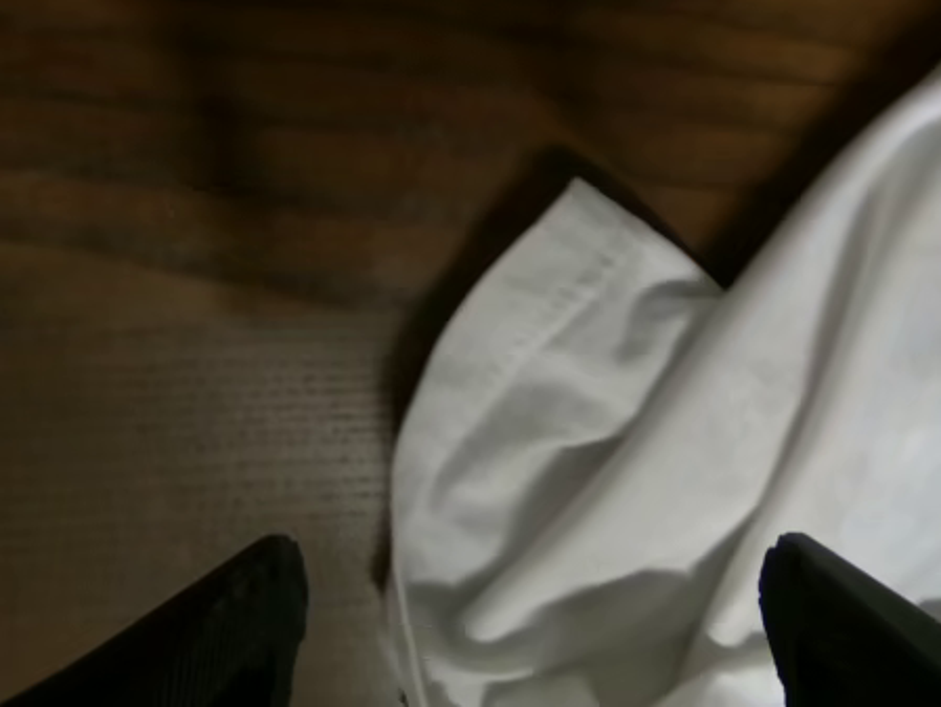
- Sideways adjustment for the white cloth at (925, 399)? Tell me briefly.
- From here, 96 mm to the right.
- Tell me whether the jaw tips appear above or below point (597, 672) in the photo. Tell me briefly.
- The jaw tips appear above point (597, 672) in the photo.
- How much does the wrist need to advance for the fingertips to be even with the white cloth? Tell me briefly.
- Still 71 mm.
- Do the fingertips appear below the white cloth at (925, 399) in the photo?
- Yes.
